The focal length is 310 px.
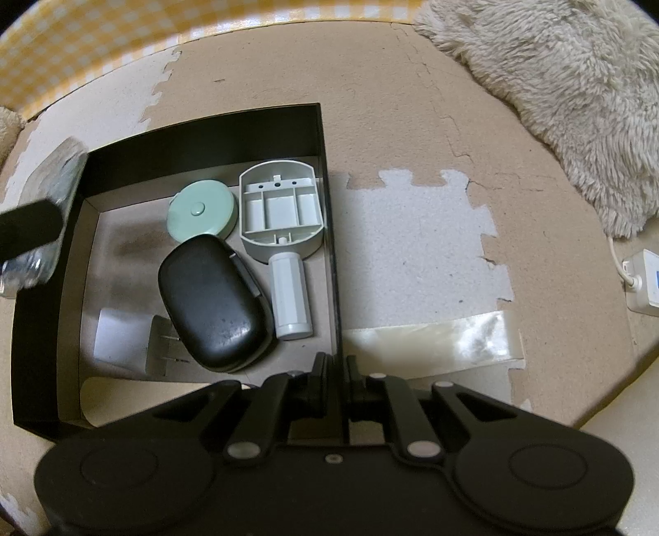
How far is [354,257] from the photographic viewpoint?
0.630ft

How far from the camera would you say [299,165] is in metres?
0.181

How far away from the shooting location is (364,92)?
24.1 centimetres

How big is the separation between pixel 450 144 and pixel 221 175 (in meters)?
0.183

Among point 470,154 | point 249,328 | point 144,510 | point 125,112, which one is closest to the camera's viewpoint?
point 144,510

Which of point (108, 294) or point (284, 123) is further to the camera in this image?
point (108, 294)

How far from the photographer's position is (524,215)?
0.678 feet

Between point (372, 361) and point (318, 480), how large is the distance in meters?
0.126

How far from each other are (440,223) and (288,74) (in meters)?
0.211

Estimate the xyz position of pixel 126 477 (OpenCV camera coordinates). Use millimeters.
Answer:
(-37, 34, 37)

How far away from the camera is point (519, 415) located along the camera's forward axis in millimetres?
61

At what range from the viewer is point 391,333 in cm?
17.7

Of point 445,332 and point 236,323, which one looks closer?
point 236,323

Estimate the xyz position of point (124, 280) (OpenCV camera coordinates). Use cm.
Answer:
(-15.4, -0.4, 18.3)

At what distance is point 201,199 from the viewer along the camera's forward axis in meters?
0.187

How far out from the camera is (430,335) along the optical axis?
175mm

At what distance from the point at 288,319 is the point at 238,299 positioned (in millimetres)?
28
